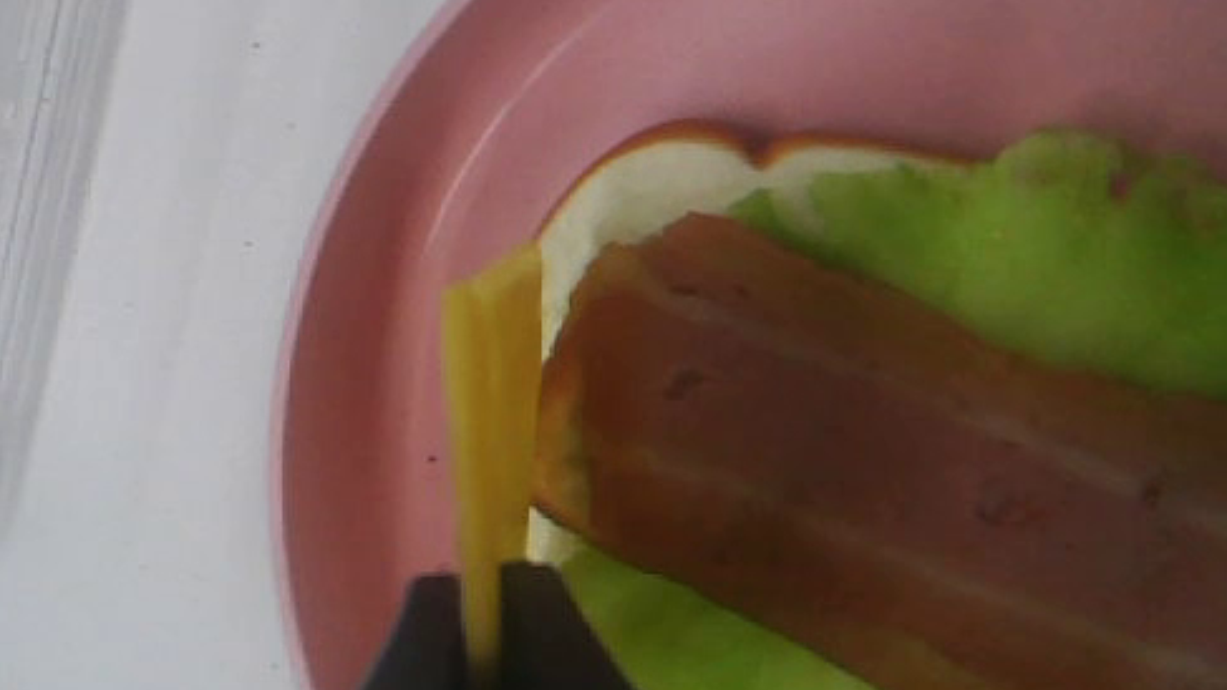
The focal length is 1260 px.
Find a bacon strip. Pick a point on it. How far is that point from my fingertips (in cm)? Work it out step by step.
Where the fingertips would meet: at (462, 661), depth ≈ 12.0 cm
Bacon strip: at (1024, 545), depth ≈ 16.8 cm
Forward = object depth − fingertip depth = 16.8 − 12.0 = 4.8 cm
Right of the fingertips ≈ 7.4 cm
Down from the fingertips ≈ -0.3 cm
Straight-line distance = √(forward² + right² + down²) = √(4.8² + 7.4² + (-0.3)²) = 8.8 cm
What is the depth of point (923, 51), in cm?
19.6
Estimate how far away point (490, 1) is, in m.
0.20
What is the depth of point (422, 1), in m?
0.23
